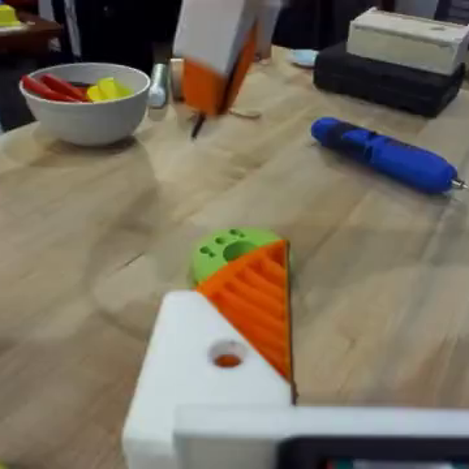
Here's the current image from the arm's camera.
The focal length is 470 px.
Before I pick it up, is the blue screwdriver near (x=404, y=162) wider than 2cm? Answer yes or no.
Yes

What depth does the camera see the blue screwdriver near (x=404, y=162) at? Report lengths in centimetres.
56.7cm

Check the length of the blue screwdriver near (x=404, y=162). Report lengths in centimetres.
21.6cm

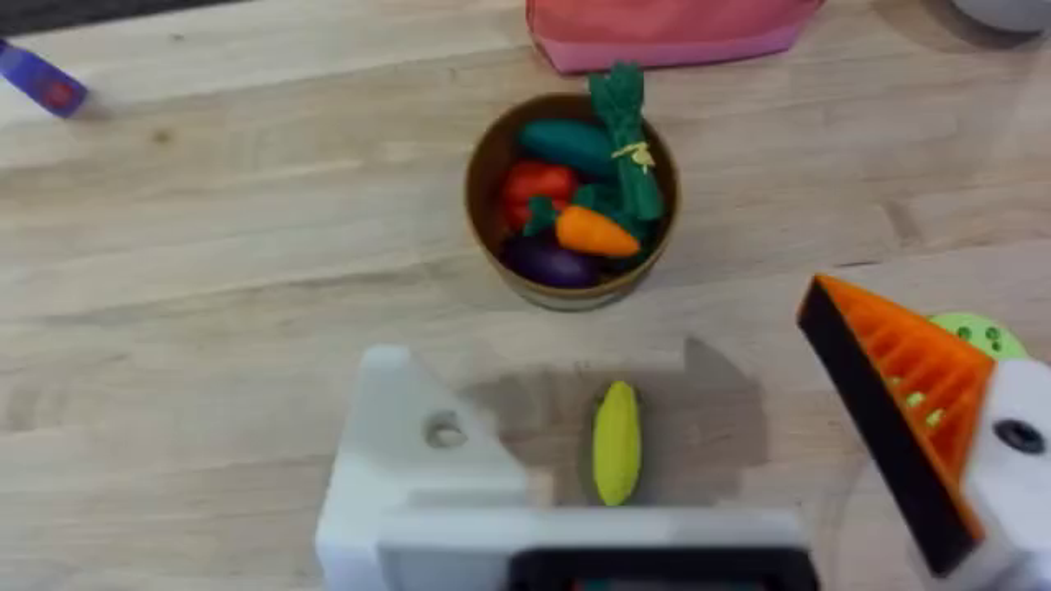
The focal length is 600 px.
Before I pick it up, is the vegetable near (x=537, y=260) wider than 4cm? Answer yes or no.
No

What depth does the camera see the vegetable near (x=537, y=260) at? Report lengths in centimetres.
42.6cm

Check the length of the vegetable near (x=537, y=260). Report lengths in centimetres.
7.1cm

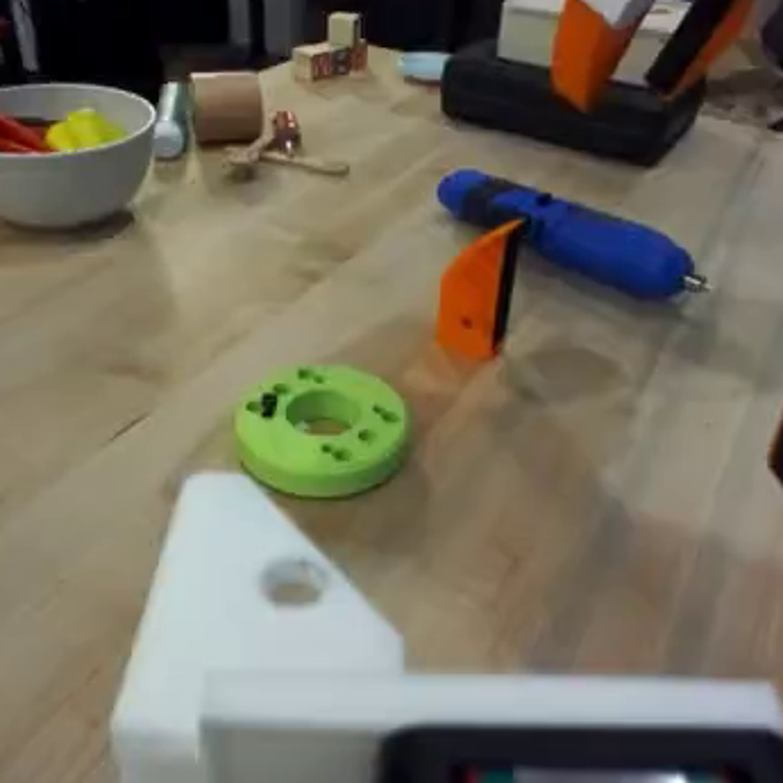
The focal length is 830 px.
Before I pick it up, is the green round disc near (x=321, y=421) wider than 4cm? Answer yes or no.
Yes

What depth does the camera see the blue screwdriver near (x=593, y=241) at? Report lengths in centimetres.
56.9cm

